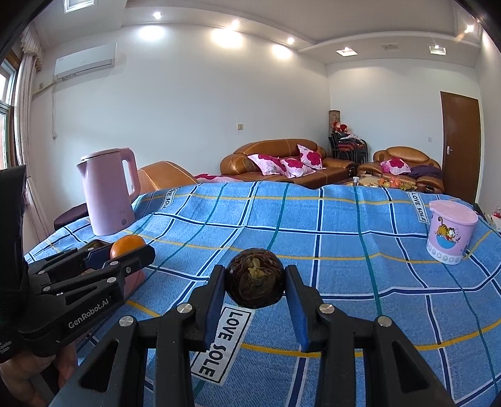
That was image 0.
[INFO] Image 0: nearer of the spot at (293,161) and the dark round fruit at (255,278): The dark round fruit at (255,278)
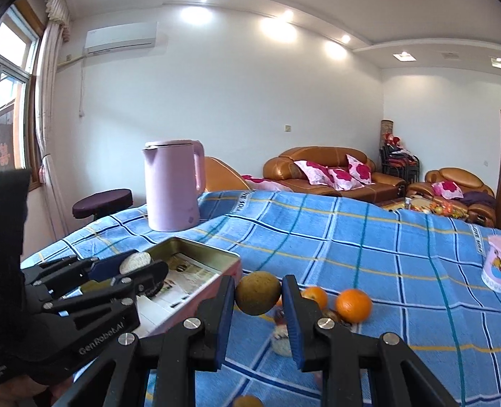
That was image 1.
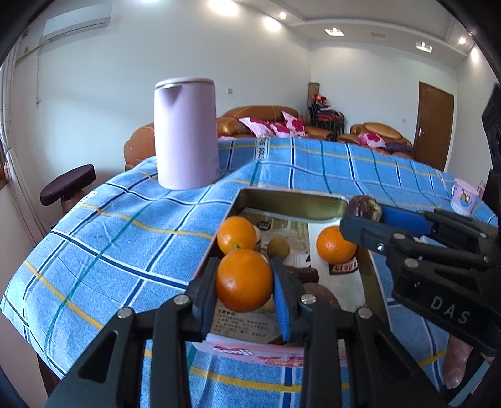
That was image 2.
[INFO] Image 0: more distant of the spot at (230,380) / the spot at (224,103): The spot at (224,103)
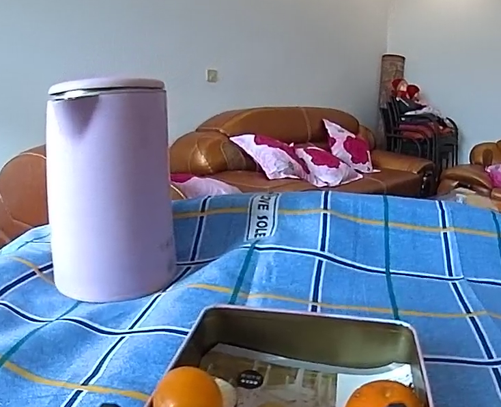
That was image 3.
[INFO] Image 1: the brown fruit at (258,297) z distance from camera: 10.8cm
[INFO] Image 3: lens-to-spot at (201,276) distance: 41.9cm
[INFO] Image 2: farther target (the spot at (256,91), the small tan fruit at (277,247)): The spot at (256,91)
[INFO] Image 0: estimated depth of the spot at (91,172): 36.6cm
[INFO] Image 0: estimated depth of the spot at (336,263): 25.1cm
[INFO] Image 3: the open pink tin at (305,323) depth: 27.9cm
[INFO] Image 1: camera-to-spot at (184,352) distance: 5.7cm
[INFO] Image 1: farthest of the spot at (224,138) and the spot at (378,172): The spot at (378,172)
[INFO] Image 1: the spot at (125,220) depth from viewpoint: 51.0cm
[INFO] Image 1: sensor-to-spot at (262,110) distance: 258.5cm
